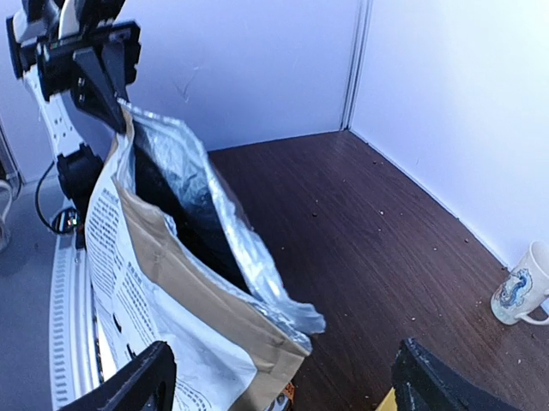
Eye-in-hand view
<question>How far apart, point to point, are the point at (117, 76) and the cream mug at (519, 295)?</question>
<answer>Close to 59.7 centimetres.</answer>
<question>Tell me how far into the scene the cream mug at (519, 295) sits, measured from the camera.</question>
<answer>It's about 34.3 centimetres away.</answer>
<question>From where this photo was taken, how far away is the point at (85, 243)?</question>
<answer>That's 45.8 centimetres.</answer>
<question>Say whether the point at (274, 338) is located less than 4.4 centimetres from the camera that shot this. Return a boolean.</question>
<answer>false</answer>
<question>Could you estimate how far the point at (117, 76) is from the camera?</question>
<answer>I'd say 19.8 centimetres.</answer>
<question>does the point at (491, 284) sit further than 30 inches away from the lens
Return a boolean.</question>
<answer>false</answer>
